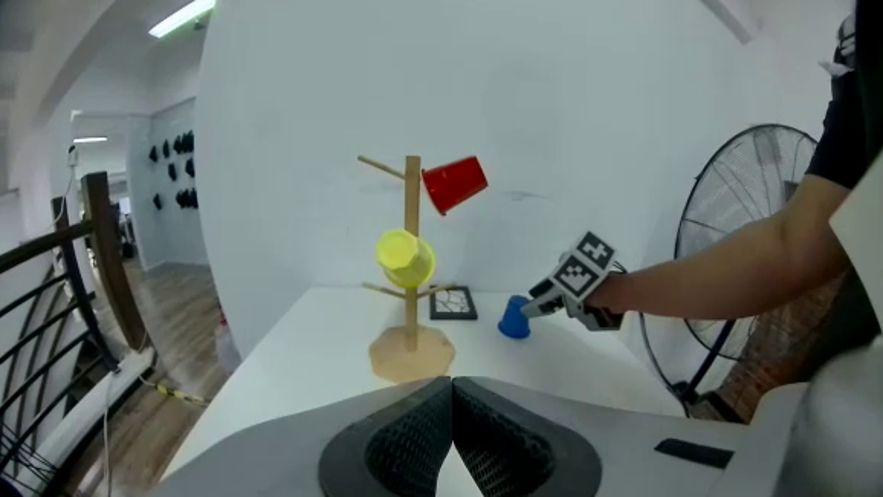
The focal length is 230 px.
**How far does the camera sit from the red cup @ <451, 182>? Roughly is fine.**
roughly 11 inches

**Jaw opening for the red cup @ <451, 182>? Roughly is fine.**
roughly 2 inches

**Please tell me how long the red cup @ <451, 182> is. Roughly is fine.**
roughly 3 inches

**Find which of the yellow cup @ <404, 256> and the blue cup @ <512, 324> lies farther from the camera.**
the blue cup

